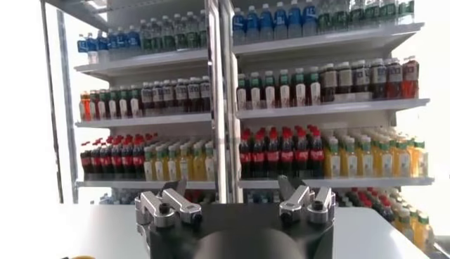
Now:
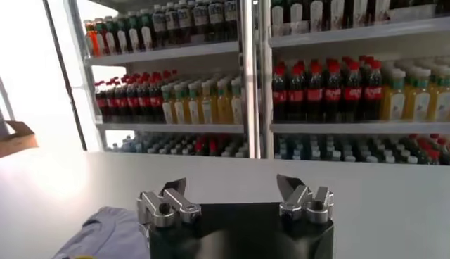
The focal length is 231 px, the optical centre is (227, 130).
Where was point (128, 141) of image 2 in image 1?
[105, 198]
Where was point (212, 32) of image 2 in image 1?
[190, 105]
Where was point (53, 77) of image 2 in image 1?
[33, 135]
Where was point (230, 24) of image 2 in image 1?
[204, 100]
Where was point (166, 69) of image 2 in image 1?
[148, 132]
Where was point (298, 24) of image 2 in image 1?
[257, 102]
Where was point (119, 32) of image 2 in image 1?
[111, 101]
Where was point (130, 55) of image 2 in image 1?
[118, 121]
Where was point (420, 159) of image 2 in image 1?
hidden
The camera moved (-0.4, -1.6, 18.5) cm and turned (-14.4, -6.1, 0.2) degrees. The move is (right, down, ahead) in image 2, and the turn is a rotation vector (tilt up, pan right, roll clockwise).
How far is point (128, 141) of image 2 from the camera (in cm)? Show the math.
Same point in image 1: (105, 198)
Lens distortion: small
Corrected for the turn = (105, 198) rotated by (14.4, 6.1, -0.2) degrees = (139, 137)
Disparity in x = 139 − 128 = 11 px
Pixels from centre = 139 − 227 = -88 px
Depth = (focal length × move right − pixels from centre × move ahead) / disparity = (231 × (-0.4) − (-88) × 18.5) / 11 = (-92.4 − (-1628)) / 11 = 1535.6 / 11 = 139.6 cm
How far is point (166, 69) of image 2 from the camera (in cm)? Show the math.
Same point in image 1: (148, 132)
Lens distortion: small
Corrected for the turn = (148, 132) rotated by (14.4, 6.1, -0.2) degrees = (173, 74)
Disparity in x = 173 − 166 = 7 px, too small to triangulate
Depth ≈ 142.4 cm
